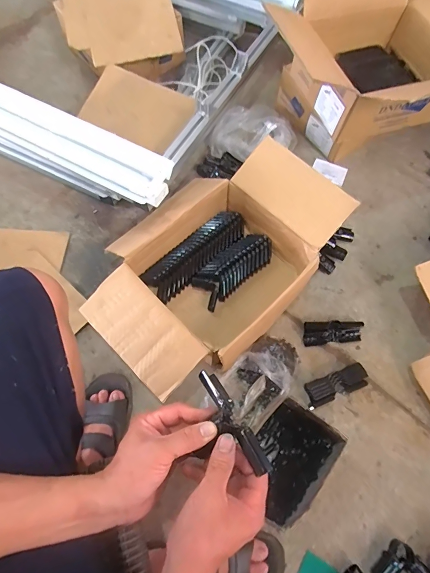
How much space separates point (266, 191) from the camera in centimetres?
81.8

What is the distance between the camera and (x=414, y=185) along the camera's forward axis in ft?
3.343

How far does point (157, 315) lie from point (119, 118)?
702 mm

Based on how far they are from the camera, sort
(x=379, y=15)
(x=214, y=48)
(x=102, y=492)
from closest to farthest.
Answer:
(x=102, y=492) < (x=379, y=15) < (x=214, y=48)

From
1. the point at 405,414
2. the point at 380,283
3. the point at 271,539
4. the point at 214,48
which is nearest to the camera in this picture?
the point at 271,539

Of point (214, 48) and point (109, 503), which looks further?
point (214, 48)

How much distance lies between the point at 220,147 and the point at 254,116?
0.128 meters

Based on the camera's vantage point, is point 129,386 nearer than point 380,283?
Yes

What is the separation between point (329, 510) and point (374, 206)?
750 mm

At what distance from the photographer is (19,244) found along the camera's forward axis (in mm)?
913

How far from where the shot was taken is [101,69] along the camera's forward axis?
1.039 m

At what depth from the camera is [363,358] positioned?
79.9 cm

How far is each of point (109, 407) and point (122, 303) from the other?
8.54 inches

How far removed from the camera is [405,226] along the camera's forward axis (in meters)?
0.947

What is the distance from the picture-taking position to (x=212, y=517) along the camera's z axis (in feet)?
1.111

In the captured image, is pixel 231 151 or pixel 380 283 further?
pixel 231 151

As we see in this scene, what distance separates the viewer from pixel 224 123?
1.033 meters

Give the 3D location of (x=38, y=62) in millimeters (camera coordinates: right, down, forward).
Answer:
(-576, -733, 1154)

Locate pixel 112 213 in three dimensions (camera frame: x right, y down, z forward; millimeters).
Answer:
(-275, -198, 950)

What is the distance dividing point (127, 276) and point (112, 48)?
0.758 m

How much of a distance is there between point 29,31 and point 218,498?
1625 millimetres

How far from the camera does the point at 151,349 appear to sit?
26.35 inches

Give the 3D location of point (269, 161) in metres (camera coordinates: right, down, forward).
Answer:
(0.124, -0.288, 0.812)
